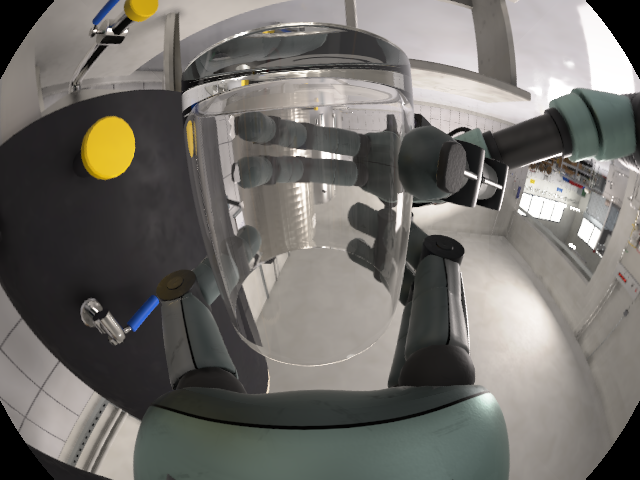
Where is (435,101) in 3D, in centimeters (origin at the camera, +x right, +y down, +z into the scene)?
(218.4, -261.8, 308.0)

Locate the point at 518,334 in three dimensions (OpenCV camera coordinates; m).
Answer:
(2.890, 1.376, 1.969)

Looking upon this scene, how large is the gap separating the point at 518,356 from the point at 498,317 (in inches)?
29.27

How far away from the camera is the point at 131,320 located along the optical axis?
193mm

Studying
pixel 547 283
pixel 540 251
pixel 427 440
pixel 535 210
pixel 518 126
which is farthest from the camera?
pixel 535 210

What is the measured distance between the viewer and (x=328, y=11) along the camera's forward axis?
59.6cm

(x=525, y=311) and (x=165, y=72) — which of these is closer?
(x=165, y=72)

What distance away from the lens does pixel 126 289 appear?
21.5 centimetres

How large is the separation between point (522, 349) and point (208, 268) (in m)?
3.616

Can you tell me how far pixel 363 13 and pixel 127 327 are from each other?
52.57 inches

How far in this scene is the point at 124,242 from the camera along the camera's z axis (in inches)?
8.15

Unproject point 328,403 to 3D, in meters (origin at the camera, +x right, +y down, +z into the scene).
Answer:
(0.001, 0.028, 0.029)

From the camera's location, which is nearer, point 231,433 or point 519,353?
point 231,433

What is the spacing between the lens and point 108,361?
0.626 ft

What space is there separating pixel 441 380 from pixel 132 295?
0.359 metres

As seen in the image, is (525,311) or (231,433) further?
(525,311)

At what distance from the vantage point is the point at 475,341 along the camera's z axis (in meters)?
2.098

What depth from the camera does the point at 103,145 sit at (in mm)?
107

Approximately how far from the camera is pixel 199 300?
7.2 centimetres

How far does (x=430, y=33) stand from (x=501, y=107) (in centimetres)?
261.6

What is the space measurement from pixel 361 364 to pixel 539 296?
3.666m

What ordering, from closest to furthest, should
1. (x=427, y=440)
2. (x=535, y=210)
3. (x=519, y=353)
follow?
(x=427, y=440) < (x=519, y=353) < (x=535, y=210)

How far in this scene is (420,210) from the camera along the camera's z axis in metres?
4.571
